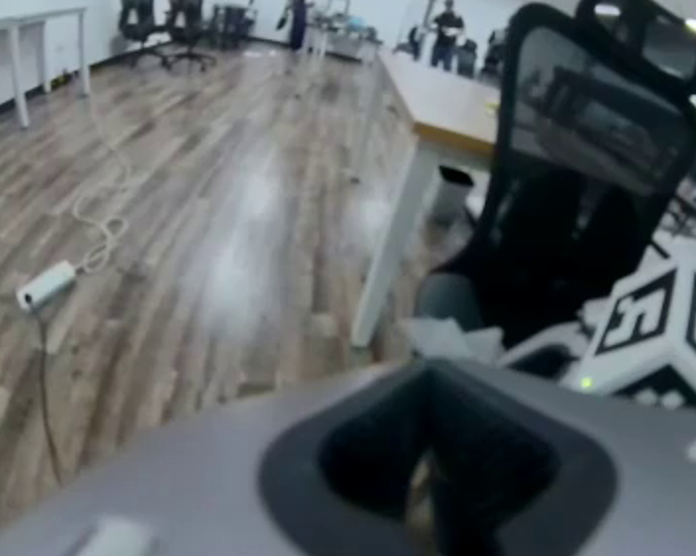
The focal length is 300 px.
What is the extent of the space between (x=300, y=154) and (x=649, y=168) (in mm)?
1860

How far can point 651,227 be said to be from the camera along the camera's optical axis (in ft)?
1.38

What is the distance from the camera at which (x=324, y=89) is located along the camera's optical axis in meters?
3.13

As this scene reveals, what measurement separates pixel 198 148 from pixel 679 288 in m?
2.09

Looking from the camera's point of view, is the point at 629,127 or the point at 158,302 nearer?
the point at 629,127

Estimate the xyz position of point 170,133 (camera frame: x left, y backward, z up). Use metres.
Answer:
(1.226, -1.763, 0.885)

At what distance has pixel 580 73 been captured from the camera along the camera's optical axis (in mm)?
307

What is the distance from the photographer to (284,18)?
4082 mm

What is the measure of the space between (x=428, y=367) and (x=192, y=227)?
1.36 meters

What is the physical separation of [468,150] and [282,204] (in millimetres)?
1144

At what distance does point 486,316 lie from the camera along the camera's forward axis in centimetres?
57.4

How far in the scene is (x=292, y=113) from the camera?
2.37 meters

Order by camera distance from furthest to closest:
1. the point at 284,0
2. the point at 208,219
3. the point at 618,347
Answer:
1. the point at 284,0
2. the point at 208,219
3. the point at 618,347

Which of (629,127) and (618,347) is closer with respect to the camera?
(618,347)

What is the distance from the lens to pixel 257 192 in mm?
1499

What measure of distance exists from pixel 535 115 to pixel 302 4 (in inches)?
222.15

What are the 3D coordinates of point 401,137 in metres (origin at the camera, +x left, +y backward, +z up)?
(-0.449, -2.463, 1.283)

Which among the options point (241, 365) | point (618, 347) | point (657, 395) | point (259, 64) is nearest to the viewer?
point (657, 395)

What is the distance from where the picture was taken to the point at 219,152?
1705 millimetres

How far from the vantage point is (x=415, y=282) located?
4.049 ft

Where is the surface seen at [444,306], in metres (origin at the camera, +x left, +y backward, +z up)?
(-0.107, -0.327, -0.035)

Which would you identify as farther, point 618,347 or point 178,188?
point 178,188

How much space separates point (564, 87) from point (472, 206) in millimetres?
1386
